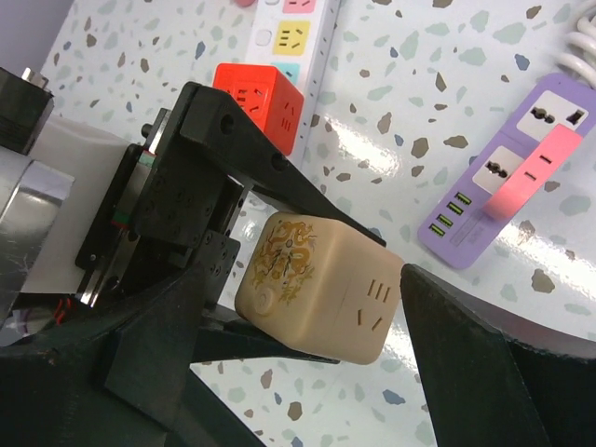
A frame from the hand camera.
- To decrease the gap between the purple power strip and the beige cube adapter by moving only the purple power strip, do I sweep it right or left in the image?
- left
- A point further along the ray from the beige cube adapter past the purple power strip lies on which side of the purple power strip, right or left?
- right
- Would the beige cube adapter need a longer hook than the purple power strip to pull it in to the camera?
- no
